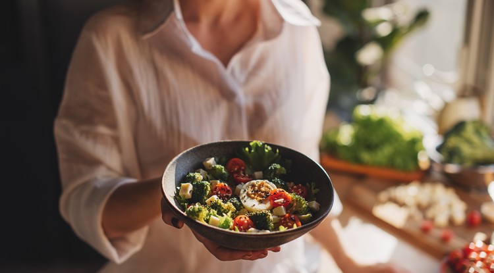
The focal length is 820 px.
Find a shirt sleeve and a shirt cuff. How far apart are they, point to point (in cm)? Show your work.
Shirt sleeve: at (91, 149), depth ~ 123.4 cm
Shirt cuff: at (90, 218), depth ~ 121.1 cm
Gap in the image plane ~ 10.1 cm
Depth gap = 123.4 - 121.1 = 2.3 cm
Distance = sqrt(gap in the image plane**2 + depth gap**2) = sqrt(10.1**2 + 2.3**2) = 10.4 cm
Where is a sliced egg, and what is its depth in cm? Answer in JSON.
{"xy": [257, 195], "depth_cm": 98.5}
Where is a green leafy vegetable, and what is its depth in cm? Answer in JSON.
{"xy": [376, 140], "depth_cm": 173.6}
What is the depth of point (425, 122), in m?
2.077
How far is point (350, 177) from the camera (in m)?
1.733
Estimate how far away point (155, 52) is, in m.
1.276
